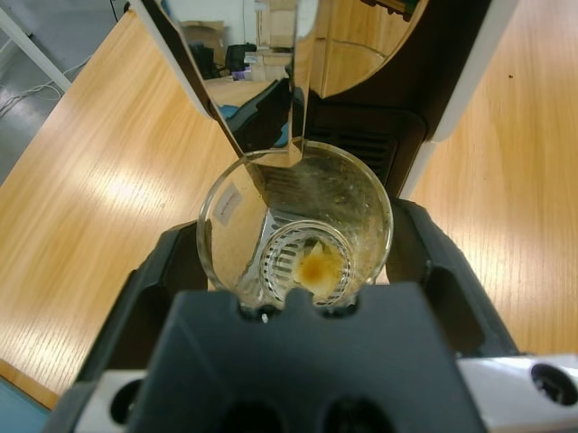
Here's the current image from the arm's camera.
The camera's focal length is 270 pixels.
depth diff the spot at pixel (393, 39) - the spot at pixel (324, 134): -4 centimeters
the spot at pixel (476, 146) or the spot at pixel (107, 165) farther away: the spot at pixel (107, 165)
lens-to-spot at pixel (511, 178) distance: 20 centimeters
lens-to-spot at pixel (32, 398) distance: 20 centimeters
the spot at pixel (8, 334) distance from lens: 22 centimeters
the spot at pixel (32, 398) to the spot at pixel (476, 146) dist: 40 centimeters
